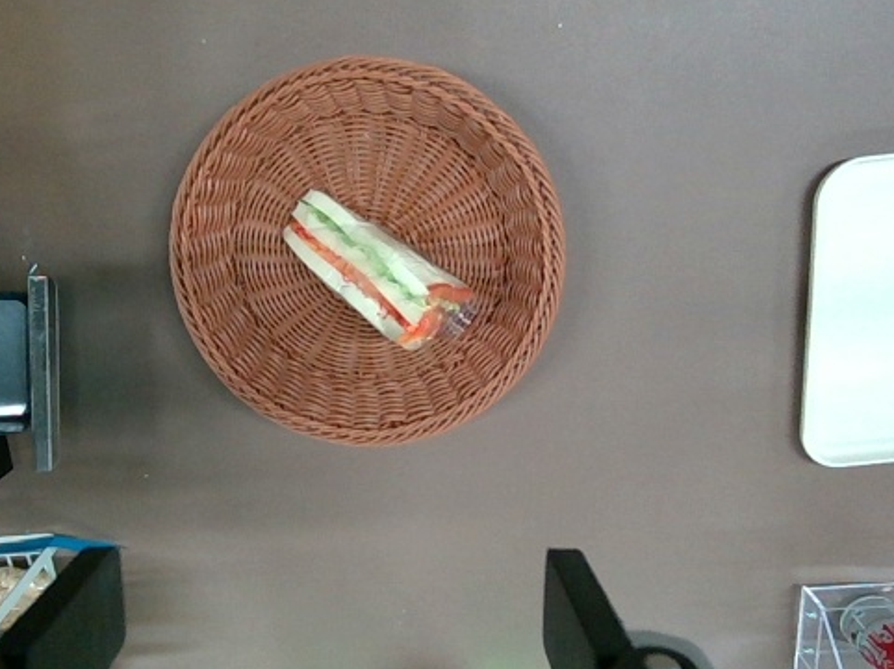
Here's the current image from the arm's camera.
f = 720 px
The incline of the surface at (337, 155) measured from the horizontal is 2 deg.
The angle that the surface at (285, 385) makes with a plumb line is 38 deg.
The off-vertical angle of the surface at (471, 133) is 26 deg.
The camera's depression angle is 72 deg.
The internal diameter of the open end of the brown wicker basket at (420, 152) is 27.3 centimeters.
